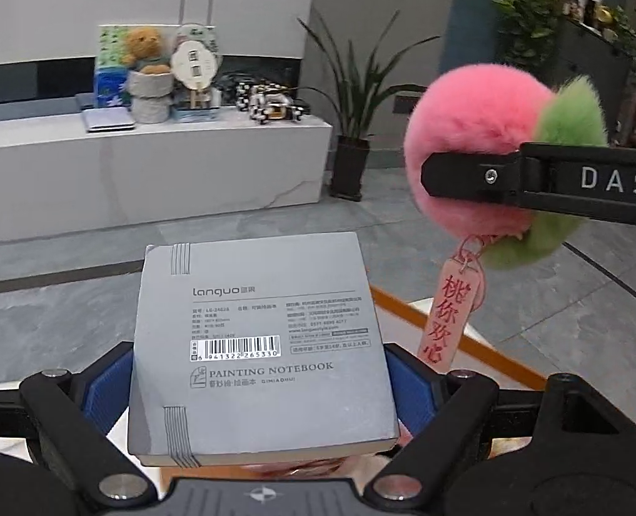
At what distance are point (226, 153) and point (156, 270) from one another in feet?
4.32

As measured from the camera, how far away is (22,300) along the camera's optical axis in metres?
0.97

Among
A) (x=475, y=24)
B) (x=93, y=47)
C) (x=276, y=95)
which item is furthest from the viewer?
(x=475, y=24)

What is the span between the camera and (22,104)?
1190 mm

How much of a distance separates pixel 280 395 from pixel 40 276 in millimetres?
1171

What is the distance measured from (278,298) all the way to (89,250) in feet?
4.02

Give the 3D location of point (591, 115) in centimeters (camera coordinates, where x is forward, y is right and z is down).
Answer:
(14.2, 10.0, -4.9)

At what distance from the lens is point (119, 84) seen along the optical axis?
1301 millimetres

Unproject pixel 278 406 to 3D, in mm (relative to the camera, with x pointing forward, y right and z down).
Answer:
(124, -10, 41)

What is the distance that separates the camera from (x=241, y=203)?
1528 mm

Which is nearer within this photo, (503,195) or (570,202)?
(570,202)

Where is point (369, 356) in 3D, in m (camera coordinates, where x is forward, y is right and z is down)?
(0.133, 0.015, 0.028)

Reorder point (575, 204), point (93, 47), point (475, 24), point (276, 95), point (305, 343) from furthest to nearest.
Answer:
1. point (475, 24)
2. point (276, 95)
3. point (93, 47)
4. point (305, 343)
5. point (575, 204)

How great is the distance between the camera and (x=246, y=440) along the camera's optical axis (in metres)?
0.12

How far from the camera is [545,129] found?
145 millimetres

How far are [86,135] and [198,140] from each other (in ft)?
1.10

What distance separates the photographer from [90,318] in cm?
98.3

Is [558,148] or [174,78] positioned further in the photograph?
[174,78]

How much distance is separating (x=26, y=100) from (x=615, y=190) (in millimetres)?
1537

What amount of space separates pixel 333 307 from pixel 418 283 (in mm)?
1270

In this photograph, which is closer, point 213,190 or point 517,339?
point 517,339

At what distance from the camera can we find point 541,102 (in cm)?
14.8

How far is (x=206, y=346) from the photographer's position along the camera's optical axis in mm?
134
